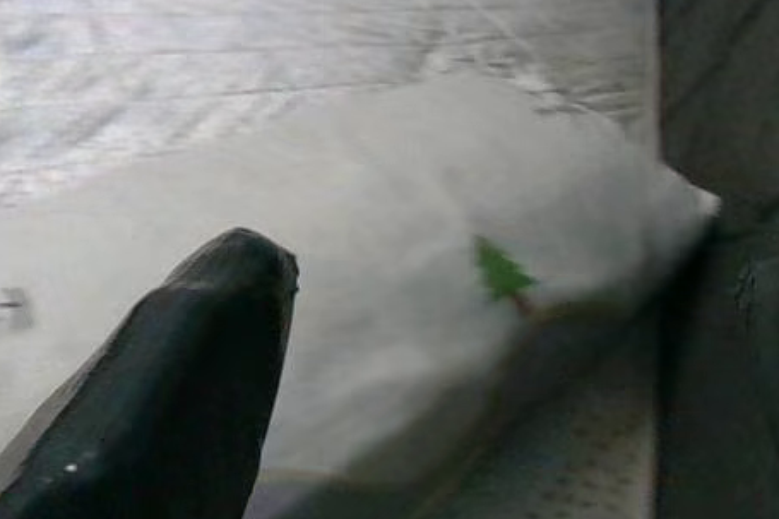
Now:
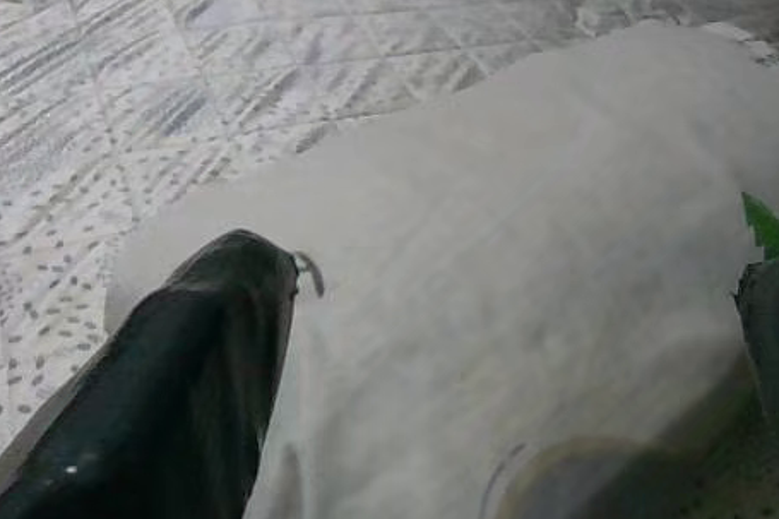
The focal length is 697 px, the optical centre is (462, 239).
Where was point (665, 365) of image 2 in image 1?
[361, 400]
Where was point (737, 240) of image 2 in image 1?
[461, 281]
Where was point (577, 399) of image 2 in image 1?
hidden
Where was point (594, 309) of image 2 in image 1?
[297, 345]
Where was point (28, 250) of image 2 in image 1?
out of view
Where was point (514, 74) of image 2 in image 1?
[300, 117]
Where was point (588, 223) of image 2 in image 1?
[310, 262]
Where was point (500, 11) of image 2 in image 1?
[348, 54]
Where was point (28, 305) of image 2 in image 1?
out of view
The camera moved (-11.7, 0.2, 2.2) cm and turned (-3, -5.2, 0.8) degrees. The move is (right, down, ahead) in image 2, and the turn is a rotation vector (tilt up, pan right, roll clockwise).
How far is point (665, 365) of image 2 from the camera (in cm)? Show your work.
Same point in image 1: (361, 400)
Lens distortion: small
Without the rotation = (361, 400) rotated by (3, 5.2, -0.8) degrees = (428, 362)
Disparity in x = 428 - 665 = -237 px
Pixels from centre = 428 - 462 = -34 px
Depth = (focal length * move right - pixels from centre * move ahead) / disparity = (697 * (-11.7) - (-34) * 2.2) / (-237) = (-8154.9 - (-74.8)) / (-237) = -8080.1 / (-237) = 34.1 cm
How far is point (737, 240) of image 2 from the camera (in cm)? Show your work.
Same point in image 1: (461, 281)
Lens distortion: small
Without the rotation = (461, 281) rotated by (3, 5.2, -0.8) degrees = (525, 244)
Disparity in x = 525 - 737 = -212 px
Pixels from centre = 525 - 462 = 63 px
Depth = (focal length * move right - pixels from centre * move ahead) / disparity = (697 * (-11.7) - 63 * 2.2) / (-212) = (-8154.9 - 138.6) / (-212) = -8293.5 / (-212) = 39.1 cm
